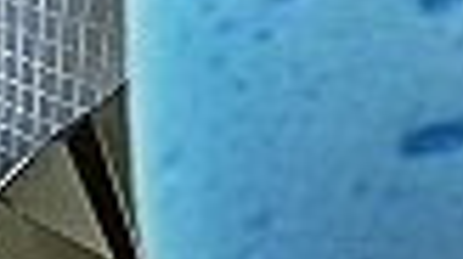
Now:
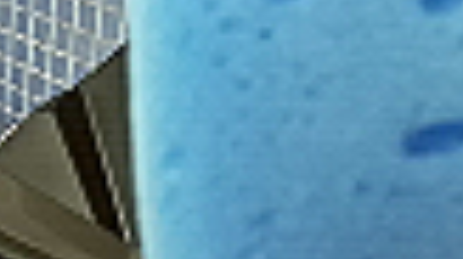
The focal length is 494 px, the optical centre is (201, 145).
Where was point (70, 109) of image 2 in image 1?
[82, 138]
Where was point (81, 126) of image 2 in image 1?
[93, 154]
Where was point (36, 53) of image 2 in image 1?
[43, 77]
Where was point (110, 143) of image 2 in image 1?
[119, 166]
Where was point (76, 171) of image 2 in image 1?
[88, 199]
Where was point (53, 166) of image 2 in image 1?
[66, 194]
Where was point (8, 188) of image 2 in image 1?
[30, 231]
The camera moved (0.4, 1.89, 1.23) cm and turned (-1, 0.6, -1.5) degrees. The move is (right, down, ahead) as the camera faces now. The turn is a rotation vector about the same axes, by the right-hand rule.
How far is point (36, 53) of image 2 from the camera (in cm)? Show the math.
Same point in image 1: (43, 77)
Lens distortion: small
Without the rotation = (43, 77) rotated by (1, -0.6, 1.5) degrees = (39, 64)
Disparity in y = 64 - 53 = 11 px
Pixels from centre = 64 - 145 = -81 px
Depth = (focal length * move down - pixels from centre * move ahead) / disparity = (494 * 1.89 - (-81) * 1.23) / 11 = (933.66 - (-99.63)) / 11 = 1033.29 / 11 = 93.9 cm
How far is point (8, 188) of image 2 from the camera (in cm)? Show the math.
Same point in image 1: (30, 231)
Lens distortion: small
Without the rotation = (30, 231) rotated by (1, -0.6, 1.5) degrees = (23, 218)
Disparity in y = 218 - 188 = 30 px
Pixels from centre = 218 - 145 = 73 px
Depth = (focal length * move down - pixels from centre * move ahead) / disparity = (494 * 1.89 - 73 * 1.23) / 30 = (933.66 - 89.79) / 30 = 843.87 / 30 = 28.1 cm
